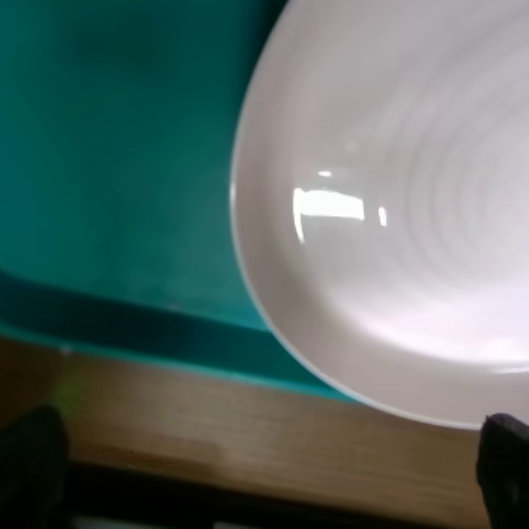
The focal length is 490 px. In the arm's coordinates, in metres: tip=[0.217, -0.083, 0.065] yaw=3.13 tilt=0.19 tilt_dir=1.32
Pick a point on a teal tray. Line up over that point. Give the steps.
Teal tray: pixel (29, 105)
Where the gripper would land: (281, 241)
Gap right in the image ~ -0.071 m
Gap up in the image ~ 0.037 m
Image right, in the arm's axes = (cos(yaw), sin(yaw)) = (cos(3.13), sin(3.13)) = (-1.000, 0.012)
Image up, in the arm's axes = (-sin(yaw), cos(yaw)) = (-0.012, -1.000)
Move = gap right * image right + gap up * image up = -0.071 * (-1.000, 0.012) + 0.037 * (-0.012, -1.000) = (0.071, -0.038) m
Goal = tip + move = (0.217, -0.083) + (0.071, -0.038) = (0.288, -0.121) m
Distance to move = sqrt(0.071**2 + (-0.038)**2) = 0.081 m
Lined up to begin with (within 0.02 m)? 0.081 >= 0.02, so no
